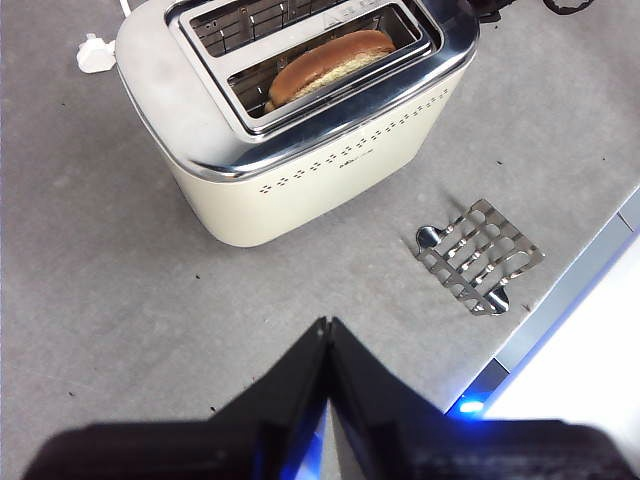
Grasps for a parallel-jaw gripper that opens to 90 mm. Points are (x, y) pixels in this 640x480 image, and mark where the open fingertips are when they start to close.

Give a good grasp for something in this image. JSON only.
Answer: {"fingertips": [[472, 199], [525, 276]]}

